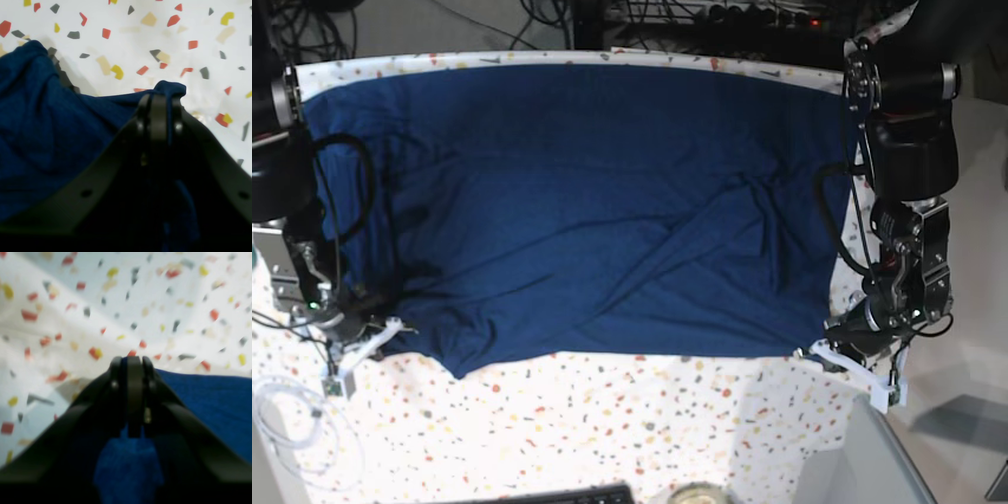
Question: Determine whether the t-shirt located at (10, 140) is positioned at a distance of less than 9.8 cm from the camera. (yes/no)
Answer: No.

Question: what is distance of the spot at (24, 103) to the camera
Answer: 15.4 cm, roughly.

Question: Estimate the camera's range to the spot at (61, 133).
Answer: The depth is 14.2 cm.

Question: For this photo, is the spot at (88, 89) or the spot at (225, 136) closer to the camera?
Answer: The spot at (225, 136) is nearer the lens.

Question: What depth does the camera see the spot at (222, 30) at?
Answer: I'd estimate 14.5 cm.

